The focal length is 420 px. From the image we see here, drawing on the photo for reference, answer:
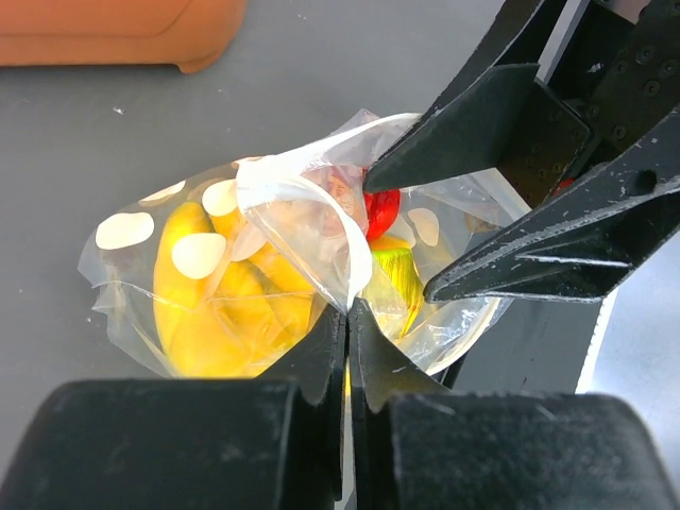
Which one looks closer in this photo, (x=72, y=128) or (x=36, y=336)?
(x=36, y=336)

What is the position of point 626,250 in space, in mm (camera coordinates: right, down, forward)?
(109, -2, 159)

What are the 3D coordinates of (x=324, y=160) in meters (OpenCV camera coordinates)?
(-0.009, -0.040, 0.175)

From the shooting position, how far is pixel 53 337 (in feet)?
0.887

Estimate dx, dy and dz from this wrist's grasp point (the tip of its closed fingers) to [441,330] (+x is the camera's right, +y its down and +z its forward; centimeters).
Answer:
(4.5, 1.7, 4.9)

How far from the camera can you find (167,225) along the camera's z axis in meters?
0.222

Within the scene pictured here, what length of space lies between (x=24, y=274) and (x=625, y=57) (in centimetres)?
34.8

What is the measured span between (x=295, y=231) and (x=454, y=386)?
0.855 ft

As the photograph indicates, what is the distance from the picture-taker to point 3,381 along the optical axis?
0.258m

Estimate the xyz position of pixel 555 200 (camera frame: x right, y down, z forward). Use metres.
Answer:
(0.072, -0.019, 0.142)

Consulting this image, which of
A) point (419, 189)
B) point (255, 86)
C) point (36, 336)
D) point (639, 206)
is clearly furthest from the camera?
point (255, 86)

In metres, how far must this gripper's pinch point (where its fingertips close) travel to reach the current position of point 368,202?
0.067

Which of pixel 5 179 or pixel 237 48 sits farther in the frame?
pixel 237 48

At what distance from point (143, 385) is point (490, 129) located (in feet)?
0.647

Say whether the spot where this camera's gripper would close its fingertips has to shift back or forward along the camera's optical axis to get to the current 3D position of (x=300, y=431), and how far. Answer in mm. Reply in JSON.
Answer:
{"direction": "back", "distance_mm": 107}

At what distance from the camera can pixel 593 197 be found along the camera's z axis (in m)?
0.136

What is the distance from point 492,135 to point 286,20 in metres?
0.258

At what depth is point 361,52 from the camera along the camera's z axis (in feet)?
1.268

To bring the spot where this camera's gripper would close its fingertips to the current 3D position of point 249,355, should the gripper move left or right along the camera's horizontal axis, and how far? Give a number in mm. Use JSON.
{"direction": "left", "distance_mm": 46}

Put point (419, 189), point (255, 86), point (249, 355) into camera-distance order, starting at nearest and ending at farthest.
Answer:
point (249, 355) → point (419, 189) → point (255, 86)

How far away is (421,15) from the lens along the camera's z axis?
41.7cm

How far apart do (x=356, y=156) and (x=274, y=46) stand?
231mm

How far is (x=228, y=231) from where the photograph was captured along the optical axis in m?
0.220

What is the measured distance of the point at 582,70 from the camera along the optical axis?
0.562 feet

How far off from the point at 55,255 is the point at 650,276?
54.6 cm

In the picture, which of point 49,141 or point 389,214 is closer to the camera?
point 389,214

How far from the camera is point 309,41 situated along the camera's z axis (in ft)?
1.220
